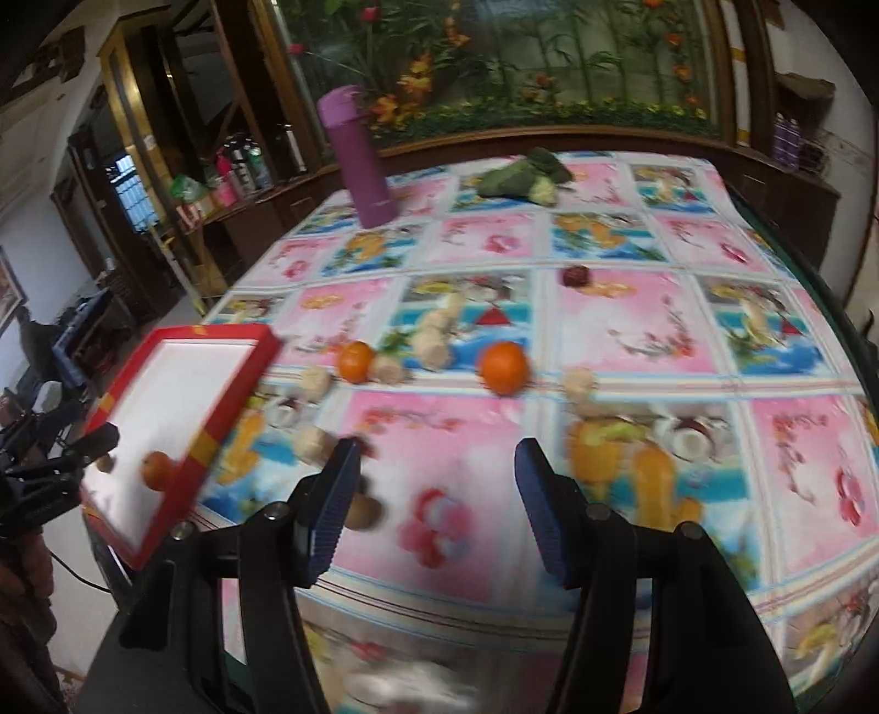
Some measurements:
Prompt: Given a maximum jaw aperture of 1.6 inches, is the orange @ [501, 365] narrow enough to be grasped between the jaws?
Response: yep

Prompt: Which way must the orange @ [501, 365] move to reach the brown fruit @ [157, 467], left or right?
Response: left

